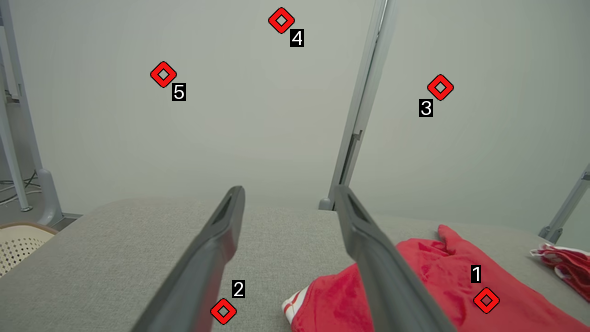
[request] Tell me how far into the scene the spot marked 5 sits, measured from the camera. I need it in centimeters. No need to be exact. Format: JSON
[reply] {"result_cm": 64}
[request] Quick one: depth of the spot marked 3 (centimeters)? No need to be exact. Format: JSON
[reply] {"result_cm": 71}
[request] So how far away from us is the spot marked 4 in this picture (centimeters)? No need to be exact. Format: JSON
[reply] {"result_cm": 61}
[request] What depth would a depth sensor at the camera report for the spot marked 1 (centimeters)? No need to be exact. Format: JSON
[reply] {"result_cm": 26}
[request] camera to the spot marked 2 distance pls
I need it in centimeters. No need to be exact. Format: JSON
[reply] {"result_cm": 24}
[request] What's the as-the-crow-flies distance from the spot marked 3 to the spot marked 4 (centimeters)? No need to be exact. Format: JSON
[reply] {"result_cm": 53}
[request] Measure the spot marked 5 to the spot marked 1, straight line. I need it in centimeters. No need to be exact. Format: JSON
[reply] {"result_cm": 84}
